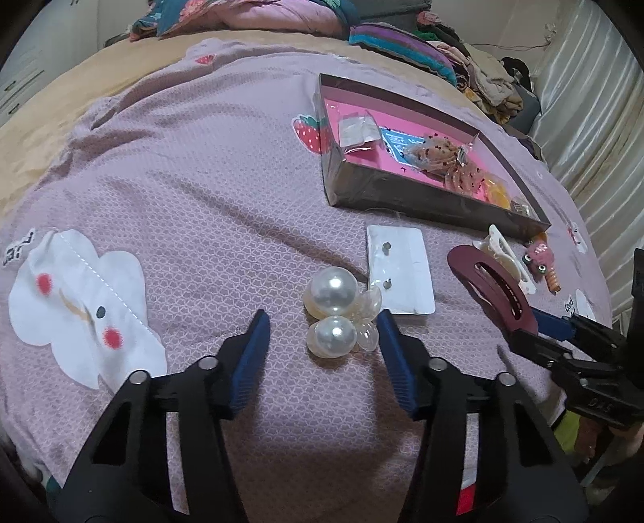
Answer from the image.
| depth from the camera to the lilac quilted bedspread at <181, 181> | 15.2 cm |
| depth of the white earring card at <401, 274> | 14.6 cm |
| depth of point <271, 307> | 12.7 cm |
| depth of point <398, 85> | 45.7 cm |
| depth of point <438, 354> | 13.3 cm |
